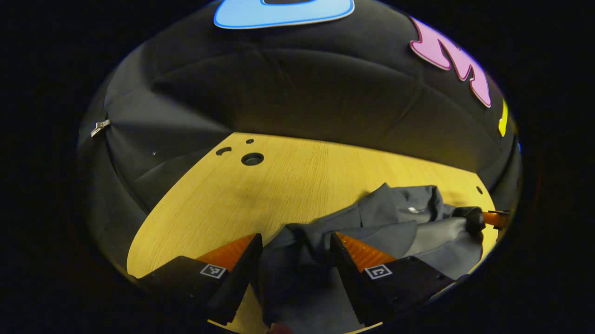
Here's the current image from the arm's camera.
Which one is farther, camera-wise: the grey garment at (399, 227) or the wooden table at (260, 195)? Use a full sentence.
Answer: Comparing the wooden table at (260, 195) and the grey garment at (399, 227), the more distant object is the wooden table.
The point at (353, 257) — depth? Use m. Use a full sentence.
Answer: The point at (353, 257) has a depth from the camera of 0.087 metres.
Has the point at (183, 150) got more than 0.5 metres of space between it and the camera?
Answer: Nope.
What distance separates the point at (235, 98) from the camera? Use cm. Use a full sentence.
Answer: The depth of the point at (235, 98) is 31.3 centimetres.
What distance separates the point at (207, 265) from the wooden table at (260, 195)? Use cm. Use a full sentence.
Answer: The Euclidean distance from the point at (207, 265) to the wooden table at (260, 195) measures 19.3 centimetres.
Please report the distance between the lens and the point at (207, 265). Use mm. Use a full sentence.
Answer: The camera sees the point at (207, 265) at a depth of 62 millimetres.
